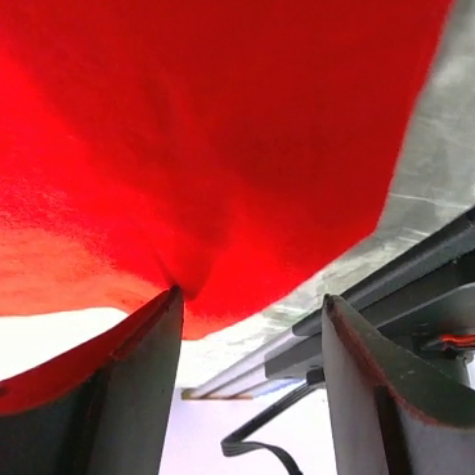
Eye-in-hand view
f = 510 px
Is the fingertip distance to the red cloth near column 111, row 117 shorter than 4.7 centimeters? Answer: No.
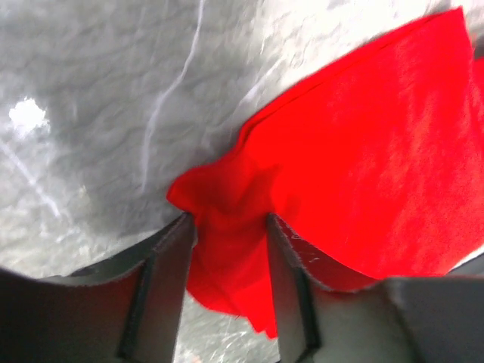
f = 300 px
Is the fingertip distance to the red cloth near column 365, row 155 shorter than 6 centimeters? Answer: No.
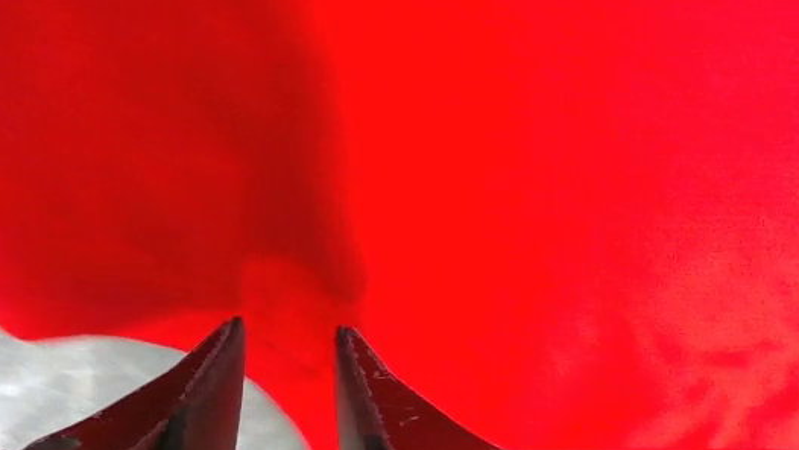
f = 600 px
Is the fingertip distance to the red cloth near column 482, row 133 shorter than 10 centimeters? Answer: Yes.
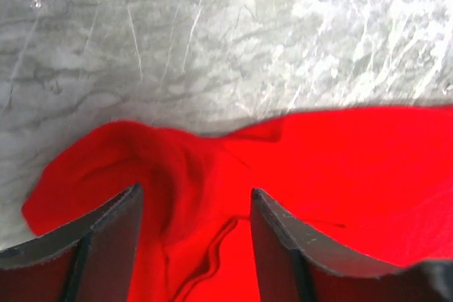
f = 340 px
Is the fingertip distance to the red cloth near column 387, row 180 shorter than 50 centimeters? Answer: Yes.
